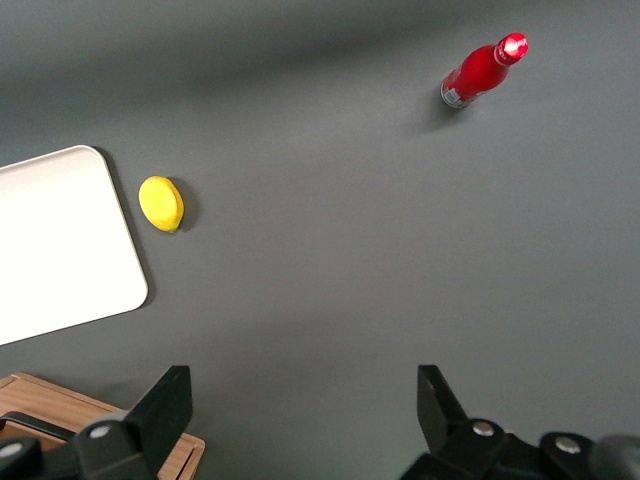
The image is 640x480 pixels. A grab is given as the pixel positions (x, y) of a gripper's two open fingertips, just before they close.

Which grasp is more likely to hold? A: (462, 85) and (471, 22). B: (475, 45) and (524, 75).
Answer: B

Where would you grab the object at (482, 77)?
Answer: [[484, 41], [509, 78]]

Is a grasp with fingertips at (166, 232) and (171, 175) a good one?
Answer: Yes

